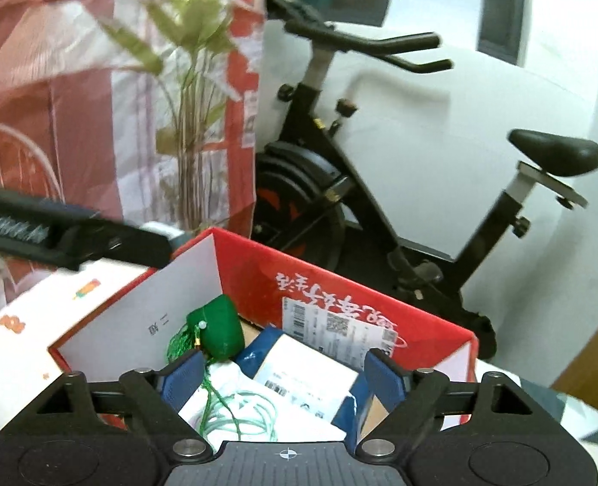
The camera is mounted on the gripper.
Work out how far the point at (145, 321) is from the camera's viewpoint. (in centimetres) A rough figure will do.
28cm

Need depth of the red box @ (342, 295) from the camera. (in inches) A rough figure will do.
12in

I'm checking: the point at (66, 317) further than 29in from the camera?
nope

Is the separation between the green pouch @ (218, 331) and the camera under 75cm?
yep

